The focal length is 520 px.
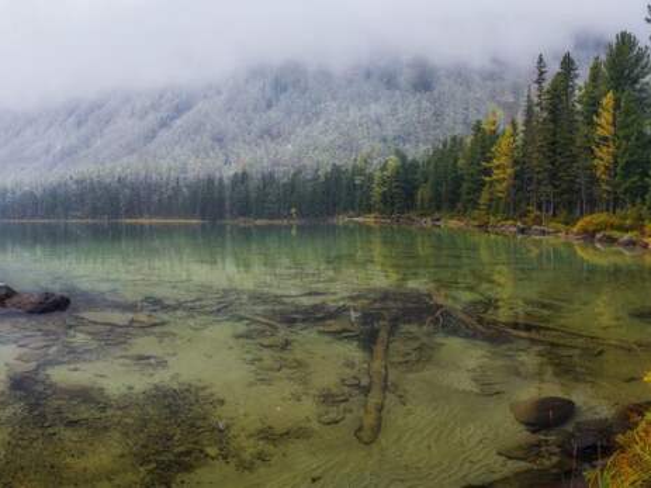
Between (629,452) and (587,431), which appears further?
(587,431)

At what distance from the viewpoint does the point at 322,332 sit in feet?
49.8

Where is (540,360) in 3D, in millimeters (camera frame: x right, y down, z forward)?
(4999, 2712, 11893)

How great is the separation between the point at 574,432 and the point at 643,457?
3241 millimetres

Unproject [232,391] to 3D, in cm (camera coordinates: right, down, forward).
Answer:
(-189, 302, 1069)

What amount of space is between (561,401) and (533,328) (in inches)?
240

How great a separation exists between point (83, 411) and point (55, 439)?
120 centimetres

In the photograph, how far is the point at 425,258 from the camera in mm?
35737

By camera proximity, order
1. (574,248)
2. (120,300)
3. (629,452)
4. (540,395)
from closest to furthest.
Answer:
(629,452) → (540,395) → (120,300) → (574,248)

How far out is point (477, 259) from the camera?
34.2m

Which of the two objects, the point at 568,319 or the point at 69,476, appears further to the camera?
the point at 568,319

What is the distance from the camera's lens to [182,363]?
499 inches

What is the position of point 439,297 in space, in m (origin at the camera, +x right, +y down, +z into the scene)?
(4.47, 2.10, 20.21)

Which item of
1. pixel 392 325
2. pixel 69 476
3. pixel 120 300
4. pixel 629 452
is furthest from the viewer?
pixel 120 300

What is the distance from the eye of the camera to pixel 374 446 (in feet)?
26.4

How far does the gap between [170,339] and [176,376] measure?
349 cm

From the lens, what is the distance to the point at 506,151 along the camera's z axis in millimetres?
72232

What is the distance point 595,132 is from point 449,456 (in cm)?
5786

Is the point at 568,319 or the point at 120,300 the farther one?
the point at 120,300

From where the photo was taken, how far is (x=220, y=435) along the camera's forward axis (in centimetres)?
863

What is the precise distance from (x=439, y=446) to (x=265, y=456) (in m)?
2.68

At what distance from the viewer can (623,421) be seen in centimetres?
829

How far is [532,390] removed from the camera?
10.1 meters
